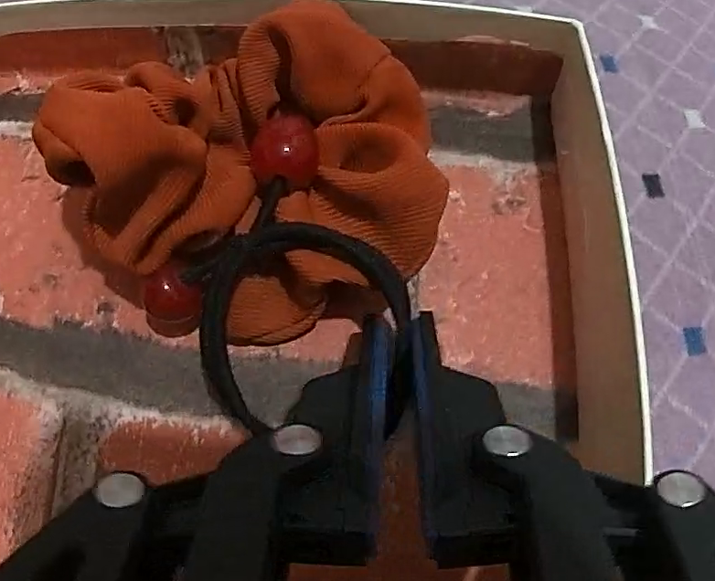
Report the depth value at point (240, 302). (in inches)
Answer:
It's roughly 5.1 in from the lens.
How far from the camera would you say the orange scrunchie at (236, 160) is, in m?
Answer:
Close to 0.122 m.
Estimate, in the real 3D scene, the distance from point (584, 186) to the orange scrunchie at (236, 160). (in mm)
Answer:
85 mm or so.
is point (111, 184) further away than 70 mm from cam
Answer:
yes
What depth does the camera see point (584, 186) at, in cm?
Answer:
I'd estimate 13.1 cm.
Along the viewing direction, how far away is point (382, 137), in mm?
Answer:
About 118 mm from the camera.
